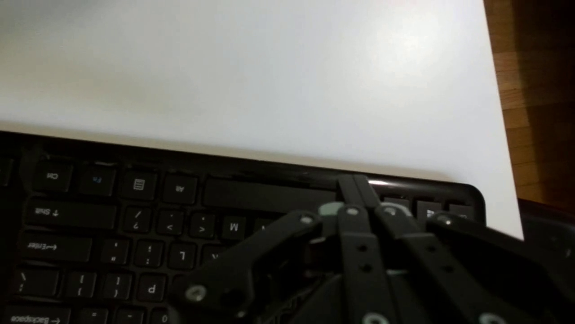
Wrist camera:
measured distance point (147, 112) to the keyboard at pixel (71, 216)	7.7 centimeters.
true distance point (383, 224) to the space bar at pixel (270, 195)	10.1 centimeters.
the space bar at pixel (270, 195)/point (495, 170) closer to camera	The space bar at pixel (270, 195).
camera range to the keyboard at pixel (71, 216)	19.0 centimeters.
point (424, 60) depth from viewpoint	25.3 centimeters.
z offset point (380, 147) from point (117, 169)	4.2 centimeters.
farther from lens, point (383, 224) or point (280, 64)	Point (280, 64).
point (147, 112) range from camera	22.0 centimeters.
